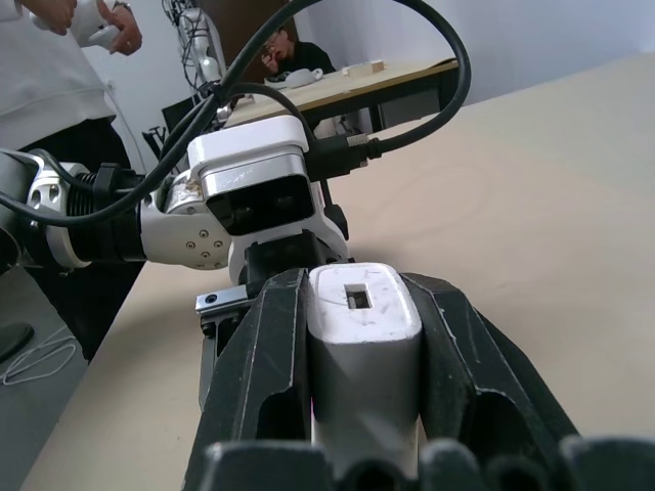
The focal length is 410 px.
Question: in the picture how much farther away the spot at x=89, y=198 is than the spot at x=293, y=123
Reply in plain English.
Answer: From the viewpoint, the spot at x=89, y=198 is farther than the spot at x=293, y=123 by approximately 8.9 centimetres.

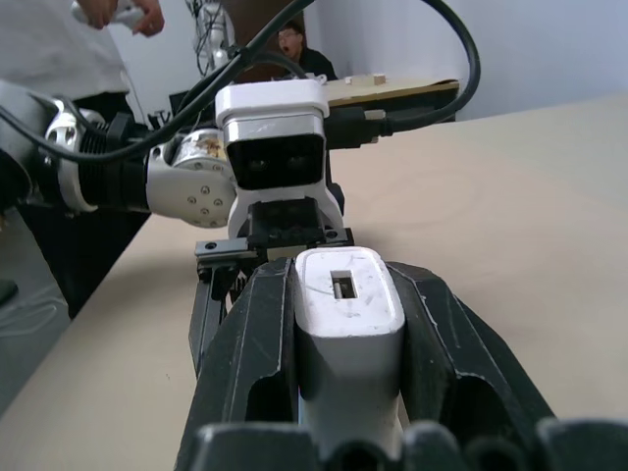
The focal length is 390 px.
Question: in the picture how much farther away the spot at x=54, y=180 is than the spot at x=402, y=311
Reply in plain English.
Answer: From the viewpoint, the spot at x=54, y=180 is farther than the spot at x=402, y=311 by approximately 17.1 centimetres.

